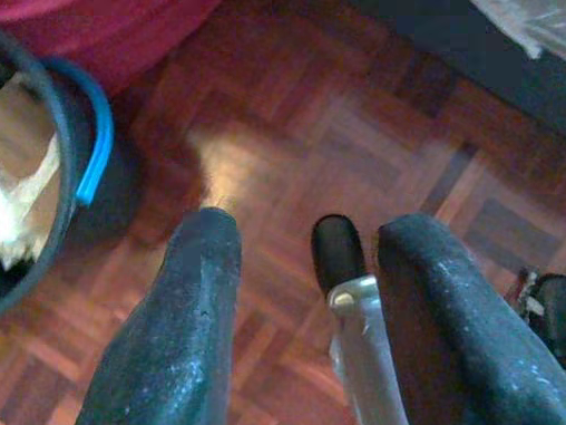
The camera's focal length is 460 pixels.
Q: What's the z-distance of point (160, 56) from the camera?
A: 61.8 centimetres
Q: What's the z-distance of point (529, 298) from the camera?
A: 63.8 centimetres
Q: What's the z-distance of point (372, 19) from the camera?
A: 63.5 centimetres
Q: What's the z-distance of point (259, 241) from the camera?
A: 65.9 centimetres
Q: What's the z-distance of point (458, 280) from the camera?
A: 6.9 centimetres
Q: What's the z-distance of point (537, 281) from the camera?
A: 64.1 centimetres
